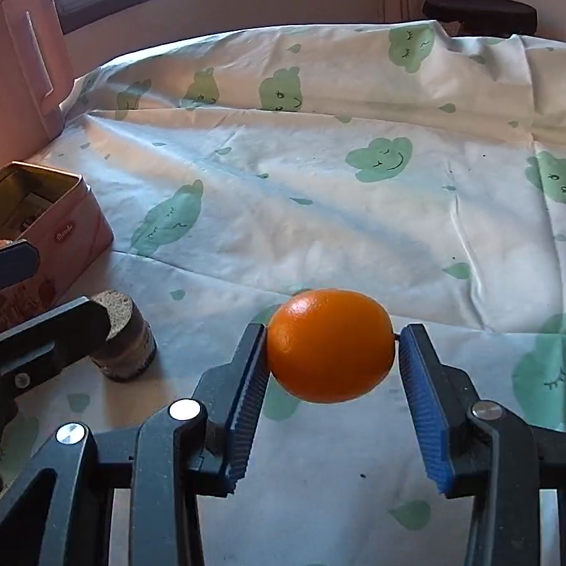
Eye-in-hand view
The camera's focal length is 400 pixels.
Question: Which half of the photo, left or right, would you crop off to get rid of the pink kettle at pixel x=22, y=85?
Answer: Left.

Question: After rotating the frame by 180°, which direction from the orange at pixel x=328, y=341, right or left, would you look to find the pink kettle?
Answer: Right.

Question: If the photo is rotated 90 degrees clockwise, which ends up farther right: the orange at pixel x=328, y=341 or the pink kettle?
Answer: The pink kettle.

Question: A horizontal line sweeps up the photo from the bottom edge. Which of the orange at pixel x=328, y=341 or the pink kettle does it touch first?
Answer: The orange.

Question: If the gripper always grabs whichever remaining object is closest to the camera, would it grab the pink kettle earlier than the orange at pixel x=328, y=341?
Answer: No.

